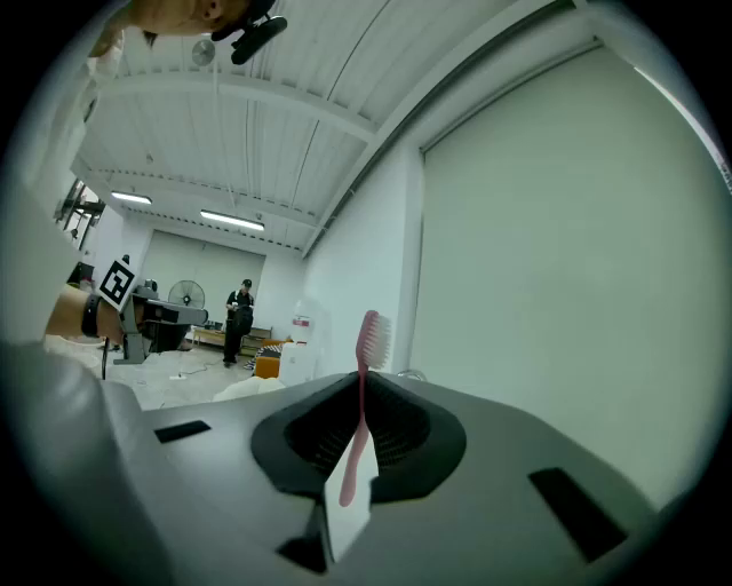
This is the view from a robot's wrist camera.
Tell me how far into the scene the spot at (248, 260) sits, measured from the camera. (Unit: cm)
364.3

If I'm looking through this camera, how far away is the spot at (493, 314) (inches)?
21.7

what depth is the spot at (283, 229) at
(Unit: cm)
316.0

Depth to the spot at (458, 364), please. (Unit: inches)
24.7

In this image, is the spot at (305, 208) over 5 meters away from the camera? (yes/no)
no

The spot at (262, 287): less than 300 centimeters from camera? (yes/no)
no

